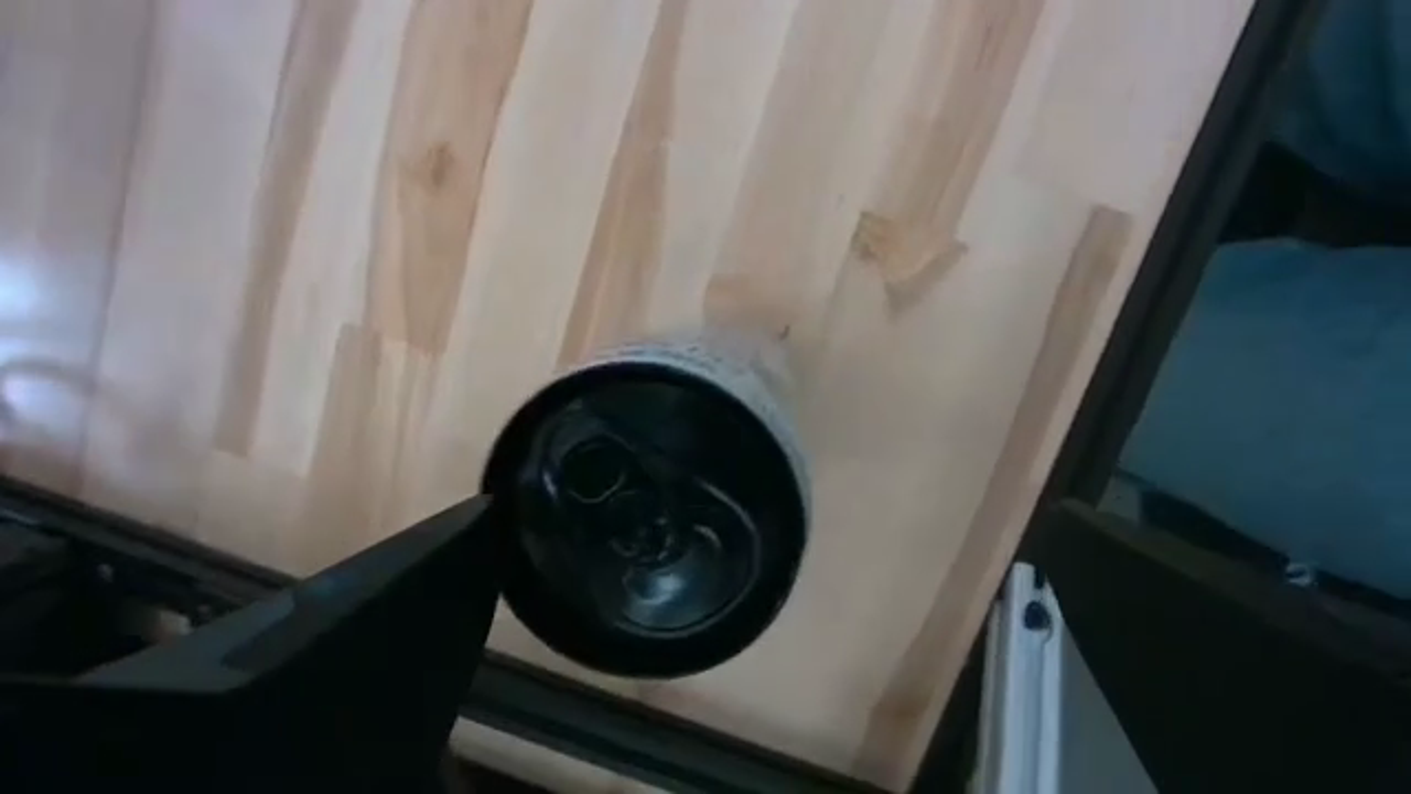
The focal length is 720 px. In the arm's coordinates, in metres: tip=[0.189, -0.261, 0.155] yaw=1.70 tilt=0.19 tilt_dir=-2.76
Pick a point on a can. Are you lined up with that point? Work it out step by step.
Can: at (651, 519)
Going straight down, the gripper lands at: (776, 512)
Gap right in the picture ≈ -0.020 m
Gap up in the picture ≈ -0.001 m
Picture right, in the arm's axes = (cos(yaw), sin(yaw)) = (cos(1.70), sin(1.70)) = (-0.129, 0.992)
Picture up, in the arm's axes = (-sin(yaw), cos(yaw)) = (-0.992, -0.129)
Move = gap right · picture right + gap up · picture up = -0.020 · (-0.129, 0.992) + (-0.001) · (-0.992, -0.129) = (0.004, -0.020) m
Goal = tip + move = (0.189, -0.261) + (0.004, -0.020) = (0.193, -0.281) m
Distance to move = √(0.004² + (-0.020)²) = 0.02040 m
Lined up (within 0.02 m)? 0.02040 ≥ 0.02, so no
